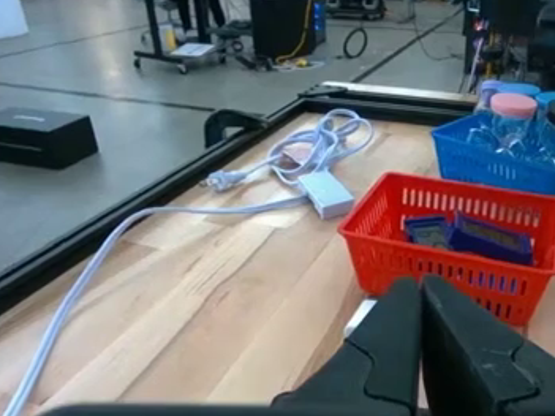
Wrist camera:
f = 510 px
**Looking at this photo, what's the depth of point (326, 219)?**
50 centimeters

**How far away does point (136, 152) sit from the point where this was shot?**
313 centimeters

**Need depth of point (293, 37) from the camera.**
471 centimeters

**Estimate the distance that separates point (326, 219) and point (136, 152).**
279 centimeters

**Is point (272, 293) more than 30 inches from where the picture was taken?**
no

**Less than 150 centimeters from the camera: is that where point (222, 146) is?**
yes

